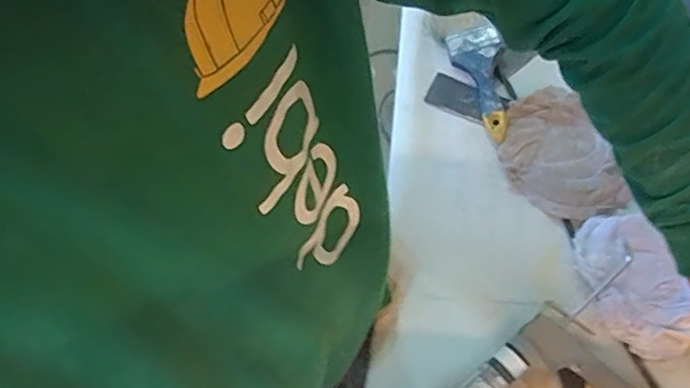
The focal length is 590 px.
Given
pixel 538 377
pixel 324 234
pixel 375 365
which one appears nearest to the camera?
pixel 324 234

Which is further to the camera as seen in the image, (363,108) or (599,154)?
(599,154)

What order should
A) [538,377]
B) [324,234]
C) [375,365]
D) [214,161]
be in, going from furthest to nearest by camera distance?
1. [375,365]
2. [538,377]
3. [324,234]
4. [214,161]

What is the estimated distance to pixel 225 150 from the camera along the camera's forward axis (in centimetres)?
28.8

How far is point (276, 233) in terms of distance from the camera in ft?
1.180

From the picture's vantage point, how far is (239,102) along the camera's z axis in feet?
0.928

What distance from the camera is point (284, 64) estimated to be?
0.298m

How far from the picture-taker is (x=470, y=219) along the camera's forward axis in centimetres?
67.2

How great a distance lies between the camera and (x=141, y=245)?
274 mm

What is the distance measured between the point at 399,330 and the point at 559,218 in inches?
8.60

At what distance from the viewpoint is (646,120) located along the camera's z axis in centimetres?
32.8

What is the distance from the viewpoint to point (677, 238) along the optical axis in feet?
1.173

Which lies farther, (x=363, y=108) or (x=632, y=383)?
(x=632, y=383)

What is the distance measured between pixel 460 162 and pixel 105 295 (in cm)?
48.8

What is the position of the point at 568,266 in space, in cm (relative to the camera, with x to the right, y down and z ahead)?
(24.5, 8.0, 62.3)

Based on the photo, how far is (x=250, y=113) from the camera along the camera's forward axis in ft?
0.955

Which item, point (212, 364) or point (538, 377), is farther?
point (538, 377)

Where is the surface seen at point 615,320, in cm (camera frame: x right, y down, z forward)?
(28.3, 13.3, 59.0)

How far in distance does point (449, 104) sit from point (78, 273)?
53.8 cm

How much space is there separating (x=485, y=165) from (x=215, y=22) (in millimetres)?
483

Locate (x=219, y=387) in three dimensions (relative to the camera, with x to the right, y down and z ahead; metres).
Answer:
(-0.073, 0.117, 0.386)

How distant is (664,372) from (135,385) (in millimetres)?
507
